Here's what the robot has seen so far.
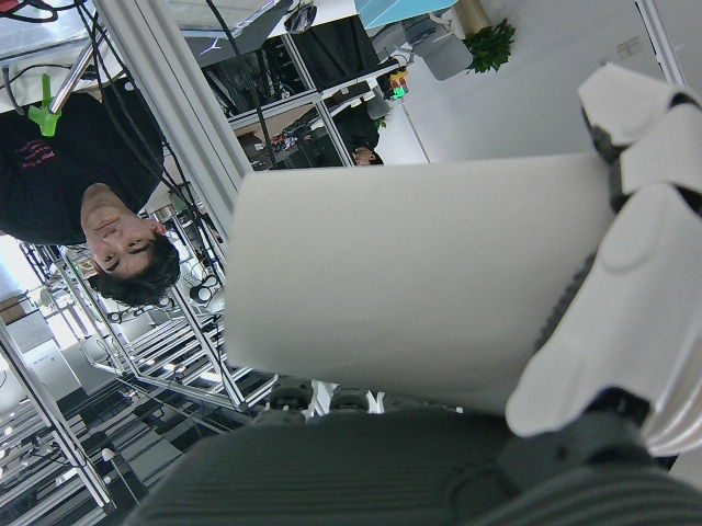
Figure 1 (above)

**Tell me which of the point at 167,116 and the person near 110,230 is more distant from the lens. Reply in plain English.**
Of the point at 167,116 and the person near 110,230, the more distant from the viewpoint is the person near 110,230.

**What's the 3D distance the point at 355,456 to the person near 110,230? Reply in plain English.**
The actual distance between the point at 355,456 and the person near 110,230 is close to 1181 millimeters.

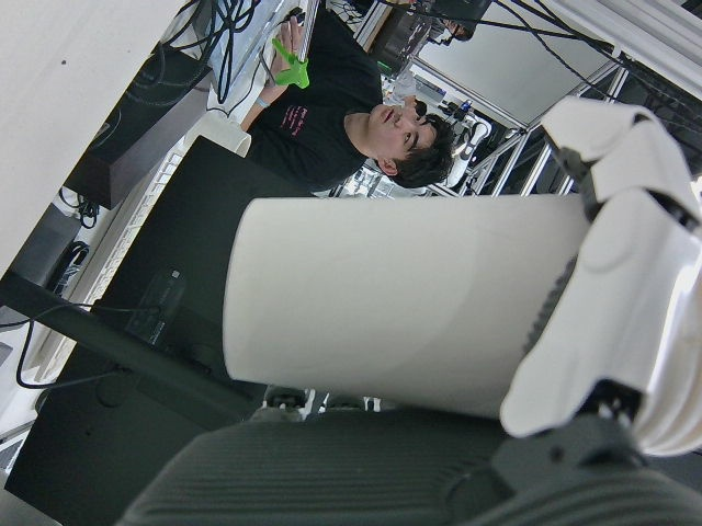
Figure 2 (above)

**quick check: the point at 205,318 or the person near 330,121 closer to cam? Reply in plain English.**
Between the point at 205,318 and the person near 330,121, the one more in the foreground is the point at 205,318.

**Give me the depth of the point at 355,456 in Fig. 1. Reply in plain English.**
The point at 355,456 in Fig. 1 is at a depth of 97 millimeters.

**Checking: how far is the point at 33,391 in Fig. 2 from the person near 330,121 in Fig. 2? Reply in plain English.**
A string stretched from the point at 33,391 in Fig. 2 to the person near 330,121 in Fig. 2 would measure 886 millimeters.

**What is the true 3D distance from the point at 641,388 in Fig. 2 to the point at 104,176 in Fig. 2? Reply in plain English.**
The distance from the point at 641,388 in Fig. 2 to the point at 104,176 in Fig. 2 is 589 millimeters.

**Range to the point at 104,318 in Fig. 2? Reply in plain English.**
In camera coordinates, the point at 104,318 in Fig. 2 has a depth of 645 millimeters.

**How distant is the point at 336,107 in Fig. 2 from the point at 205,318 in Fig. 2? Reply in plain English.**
The Euclidean distance from the point at 205,318 in Fig. 2 to the point at 336,107 in Fig. 2 measures 836 millimeters.

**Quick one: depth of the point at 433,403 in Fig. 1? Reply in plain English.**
The camera is separated from the point at 433,403 in Fig. 1 by 127 millimeters.

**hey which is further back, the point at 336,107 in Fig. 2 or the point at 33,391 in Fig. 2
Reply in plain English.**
Between the point at 336,107 in Fig. 2 and the point at 33,391 in Fig. 2, the object deeper in the scene is the point at 336,107 in Fig. 2.

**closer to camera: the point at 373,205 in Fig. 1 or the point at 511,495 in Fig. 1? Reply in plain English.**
Comparing how far the point at 373,205 in Fig. 1 and the point at 511,495 in Fig. 1 are from the camera, the nearer is the point at 511,495 in Fig. 1.

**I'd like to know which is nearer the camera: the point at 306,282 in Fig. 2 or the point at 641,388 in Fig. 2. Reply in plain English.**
Comparing the point at 306,282 in Fig. 2 with the point at 641,388 in Fig. 2, the nearer to the camera is the point at 641,388 in Fig. 2.

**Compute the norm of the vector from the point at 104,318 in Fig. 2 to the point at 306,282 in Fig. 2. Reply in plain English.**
The estimated distance from the point at 306,282 in Fig. 2 to the point at 104,318 in Fig. 2 is 609 millimeters.

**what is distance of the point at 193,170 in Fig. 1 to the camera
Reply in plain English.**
From where the picture was taken, the point at 193,170 in Fig. 1 is about 524 millimeters away.

